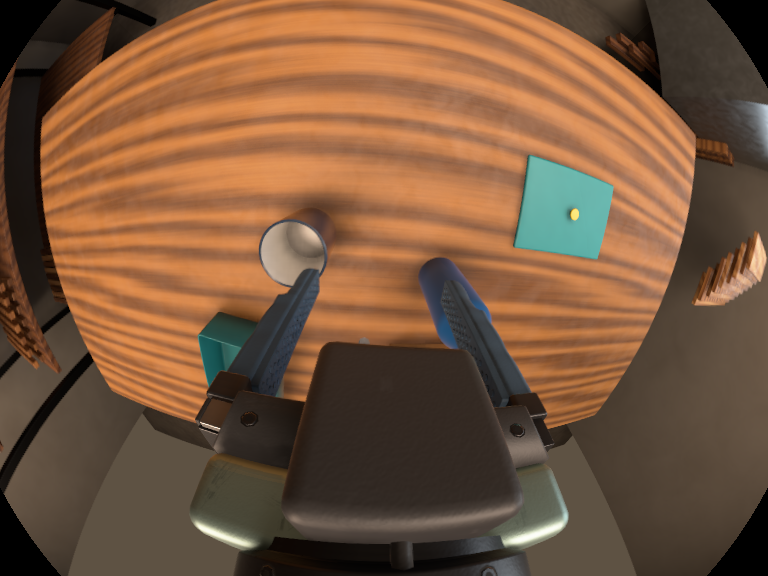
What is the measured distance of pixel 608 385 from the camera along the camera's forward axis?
584 mm

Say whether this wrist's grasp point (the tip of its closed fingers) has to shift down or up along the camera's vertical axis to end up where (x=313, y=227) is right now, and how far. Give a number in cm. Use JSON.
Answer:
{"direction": "up", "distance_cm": 6.1}

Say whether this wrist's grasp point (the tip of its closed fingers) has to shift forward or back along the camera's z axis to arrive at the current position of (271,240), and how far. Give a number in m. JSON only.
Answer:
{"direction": "forward", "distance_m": 0.124}

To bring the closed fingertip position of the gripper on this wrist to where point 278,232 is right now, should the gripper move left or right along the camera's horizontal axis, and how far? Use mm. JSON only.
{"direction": "left", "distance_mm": 134}

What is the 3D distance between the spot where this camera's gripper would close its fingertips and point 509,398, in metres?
0.109

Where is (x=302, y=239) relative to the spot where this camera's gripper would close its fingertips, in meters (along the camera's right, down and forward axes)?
(-0.114, -0.067, 0.184)

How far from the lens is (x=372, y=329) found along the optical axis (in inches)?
16.97

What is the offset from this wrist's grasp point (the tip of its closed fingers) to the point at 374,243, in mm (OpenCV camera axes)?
(-12, -62, 198)

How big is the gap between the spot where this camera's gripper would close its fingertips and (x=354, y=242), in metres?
0.210

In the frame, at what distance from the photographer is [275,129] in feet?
0.941

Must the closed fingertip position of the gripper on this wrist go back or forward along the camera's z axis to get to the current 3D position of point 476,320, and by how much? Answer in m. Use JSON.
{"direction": "back", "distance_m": 0.046}

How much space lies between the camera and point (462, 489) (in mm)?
24

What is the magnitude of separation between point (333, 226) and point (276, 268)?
0.094 metres

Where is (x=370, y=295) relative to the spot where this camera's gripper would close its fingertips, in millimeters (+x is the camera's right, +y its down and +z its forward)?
(-19, 13, 234)

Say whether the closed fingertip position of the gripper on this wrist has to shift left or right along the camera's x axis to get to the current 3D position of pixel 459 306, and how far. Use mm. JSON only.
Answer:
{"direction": "right", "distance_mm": 42}

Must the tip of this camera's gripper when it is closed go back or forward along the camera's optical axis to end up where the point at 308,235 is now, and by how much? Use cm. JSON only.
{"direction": "forward", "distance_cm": 18.2}

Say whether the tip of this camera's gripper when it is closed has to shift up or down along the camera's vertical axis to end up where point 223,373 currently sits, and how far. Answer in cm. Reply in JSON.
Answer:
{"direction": "down", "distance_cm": 2.9}

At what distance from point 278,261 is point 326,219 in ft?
0.265

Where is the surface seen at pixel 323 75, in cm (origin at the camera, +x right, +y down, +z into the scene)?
(-8.0, -28.0, 25.7)

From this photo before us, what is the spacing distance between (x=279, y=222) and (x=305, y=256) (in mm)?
114
